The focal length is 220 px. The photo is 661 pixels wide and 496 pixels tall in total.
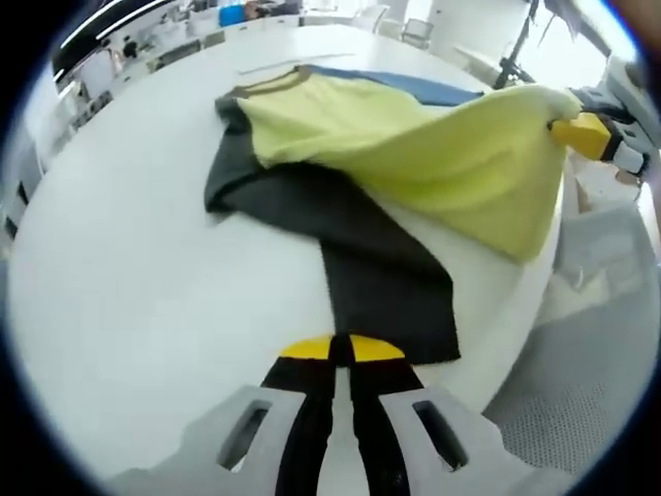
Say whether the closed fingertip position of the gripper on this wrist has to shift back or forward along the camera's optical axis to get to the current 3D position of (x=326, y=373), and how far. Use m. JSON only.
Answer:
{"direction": "back", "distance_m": 0.050}

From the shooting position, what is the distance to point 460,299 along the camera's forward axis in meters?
0.145

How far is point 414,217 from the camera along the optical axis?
173 mm

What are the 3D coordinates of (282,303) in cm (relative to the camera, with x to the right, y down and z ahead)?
(-3.6, 3.9, 13.3)

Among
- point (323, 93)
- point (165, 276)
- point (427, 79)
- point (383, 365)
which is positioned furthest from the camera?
point (427, 79)

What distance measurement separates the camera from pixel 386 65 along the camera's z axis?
0.371 meters

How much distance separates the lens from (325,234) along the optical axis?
0.154m

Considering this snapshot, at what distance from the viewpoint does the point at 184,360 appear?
0.345 feet

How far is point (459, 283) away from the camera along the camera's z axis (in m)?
0.150

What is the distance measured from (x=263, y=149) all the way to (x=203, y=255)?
10.7cm

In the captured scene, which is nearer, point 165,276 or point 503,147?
point 503,147

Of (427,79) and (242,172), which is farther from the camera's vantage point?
(427,79)

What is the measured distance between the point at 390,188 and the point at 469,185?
0.210 ft

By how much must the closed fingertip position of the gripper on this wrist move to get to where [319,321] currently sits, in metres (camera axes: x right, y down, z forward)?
(-0.010, -0.001, 0.006)

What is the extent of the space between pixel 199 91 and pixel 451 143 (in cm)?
42.2

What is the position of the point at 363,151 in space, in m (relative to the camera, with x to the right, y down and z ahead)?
(0.016, -0.063, 0.142)

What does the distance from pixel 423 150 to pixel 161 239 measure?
21.6 centimetres

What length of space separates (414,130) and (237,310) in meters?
0.160

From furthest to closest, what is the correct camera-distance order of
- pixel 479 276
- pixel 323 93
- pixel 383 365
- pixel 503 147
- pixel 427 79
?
pixel 427 79 → pixel 323 93 → pixel 479 276 → pixel 503 147 → pixel 383 365

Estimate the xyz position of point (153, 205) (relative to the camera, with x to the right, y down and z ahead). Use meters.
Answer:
(-0.183, -0.037, 0.155)

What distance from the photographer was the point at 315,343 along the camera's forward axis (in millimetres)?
98

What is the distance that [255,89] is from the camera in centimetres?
25.4

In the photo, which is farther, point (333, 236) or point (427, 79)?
point (427, 79)

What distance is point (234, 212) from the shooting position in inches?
6.28

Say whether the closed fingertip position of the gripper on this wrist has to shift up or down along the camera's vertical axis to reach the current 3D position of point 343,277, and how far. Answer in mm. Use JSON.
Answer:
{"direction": "up", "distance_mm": 28}

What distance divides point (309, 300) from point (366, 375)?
7.1cm

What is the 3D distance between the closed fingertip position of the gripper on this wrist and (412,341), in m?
0.053
